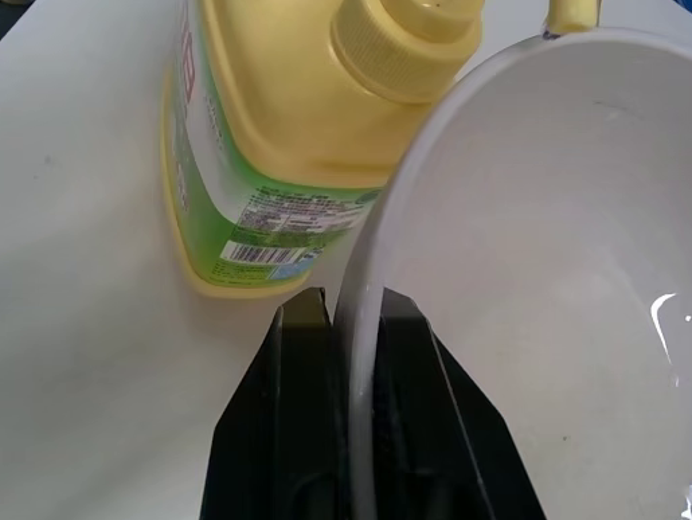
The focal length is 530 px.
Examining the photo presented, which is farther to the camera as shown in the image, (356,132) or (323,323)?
(356,132)

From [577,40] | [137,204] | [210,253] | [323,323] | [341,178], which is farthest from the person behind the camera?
[137,204]

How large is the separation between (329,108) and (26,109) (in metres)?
0.19

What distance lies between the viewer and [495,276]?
0.431 feet

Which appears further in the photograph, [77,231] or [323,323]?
[77,231]

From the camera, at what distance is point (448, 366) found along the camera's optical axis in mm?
69

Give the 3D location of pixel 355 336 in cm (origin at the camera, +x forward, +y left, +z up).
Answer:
(7.1, -0.1, -1.0)

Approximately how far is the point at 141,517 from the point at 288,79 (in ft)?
0.55

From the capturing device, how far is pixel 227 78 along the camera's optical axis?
127 millimetres

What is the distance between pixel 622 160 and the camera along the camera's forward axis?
135 millimetres

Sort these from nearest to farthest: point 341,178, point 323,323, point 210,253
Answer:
point 323,323
point 341,178
point 210,253

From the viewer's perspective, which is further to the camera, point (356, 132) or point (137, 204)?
point (137, 204)

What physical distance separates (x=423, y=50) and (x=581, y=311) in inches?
3.18

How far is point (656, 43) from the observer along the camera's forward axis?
10.9 cm

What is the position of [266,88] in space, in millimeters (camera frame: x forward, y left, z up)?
(120, 18, 39)

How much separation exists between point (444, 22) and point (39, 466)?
0.642 ft

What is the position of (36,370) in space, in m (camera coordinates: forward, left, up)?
(0.196, 0.119, -0.042)

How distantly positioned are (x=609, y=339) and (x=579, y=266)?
21 mm

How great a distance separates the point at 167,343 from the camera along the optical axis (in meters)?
0.22

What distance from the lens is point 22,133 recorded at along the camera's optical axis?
22.8 centimetres

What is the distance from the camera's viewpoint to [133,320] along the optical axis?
0.711ft

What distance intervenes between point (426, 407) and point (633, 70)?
0.09 metres

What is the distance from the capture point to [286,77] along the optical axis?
11.8 cm
